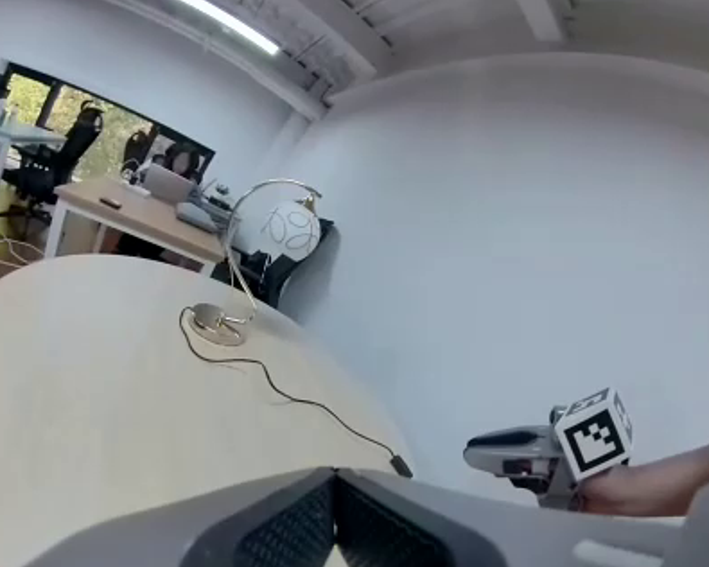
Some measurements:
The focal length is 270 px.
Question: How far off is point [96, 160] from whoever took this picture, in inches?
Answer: 104.0 inches

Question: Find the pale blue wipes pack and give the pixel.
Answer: I can't spot any pale blue wipes pack.

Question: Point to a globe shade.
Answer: [279, 225]

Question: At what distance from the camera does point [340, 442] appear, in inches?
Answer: 19.2 inches

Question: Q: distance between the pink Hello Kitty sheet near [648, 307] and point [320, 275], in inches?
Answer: I can't answer that: there isn't a pink Hello Kitty sheet in the photo.

